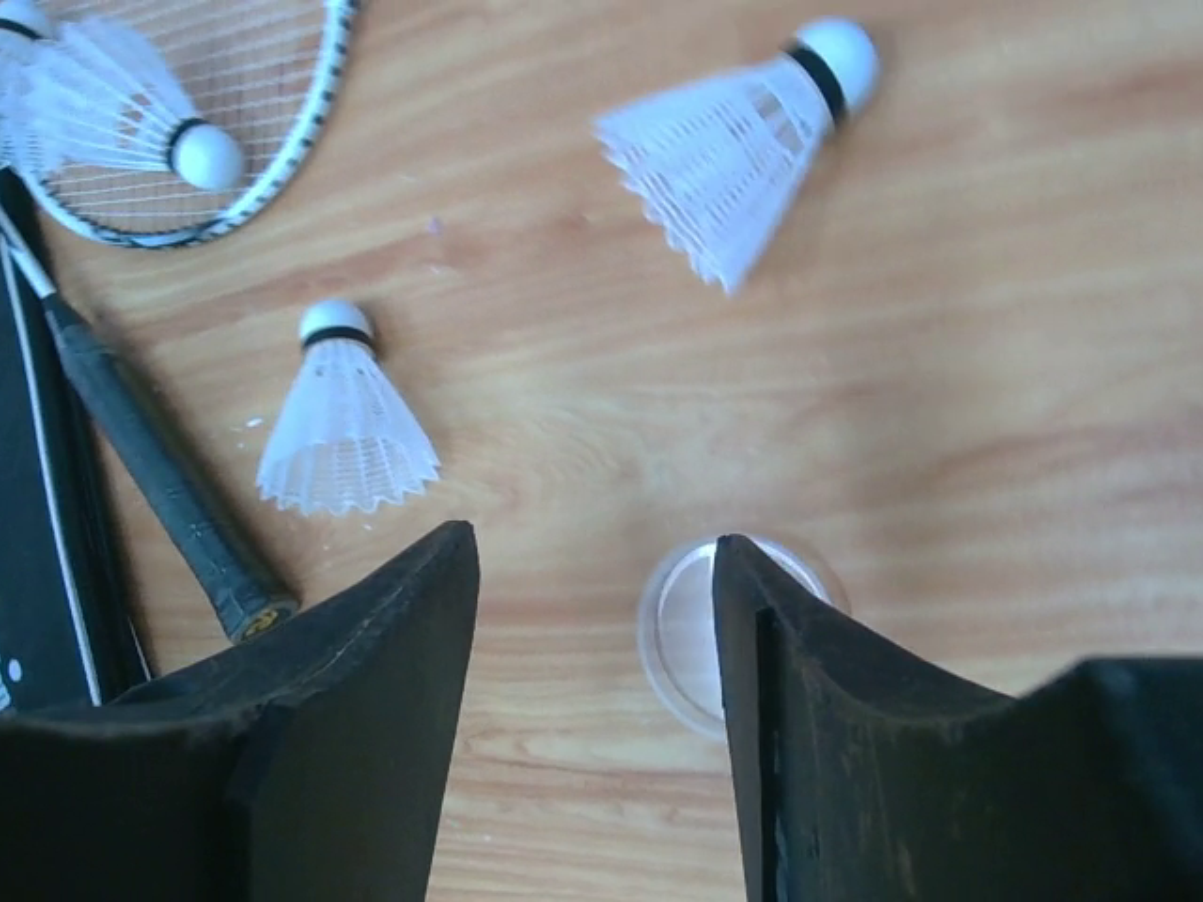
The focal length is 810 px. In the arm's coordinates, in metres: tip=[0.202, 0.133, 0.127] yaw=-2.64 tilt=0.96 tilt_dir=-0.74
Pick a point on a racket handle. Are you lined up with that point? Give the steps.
Racket handle: at (164, 480)
Where the gripper would land, going straight down: (766, 507)
Error right in the image: about -0.259 m
Error up in the image: about 0.008 m
Image right, in the arm's axes = (cos(yaw), sin(yaw)) = (cos(-2.64), sin(-2.64)) = (-0.877, -0.481)
Image up, in the arm's axes = (-sin(yaw), cos(yaw)) = (0.481, -0.877)
Move = error right * image right + error up * image up = -0.259 * (-0.877, -0.481) + 0.008 * (0.481, -0.877) = (0.231, 0.118) m
Goal = tip + move = (0.202, 0.133) + (0.231, 0.118) = (0.433, 0.251) m
Distance to move = sqrt(0.231^2 + 0.118^2) = 0.259 m
Lined up (within 0.02 m)? 0.259 >= 0.02, so no
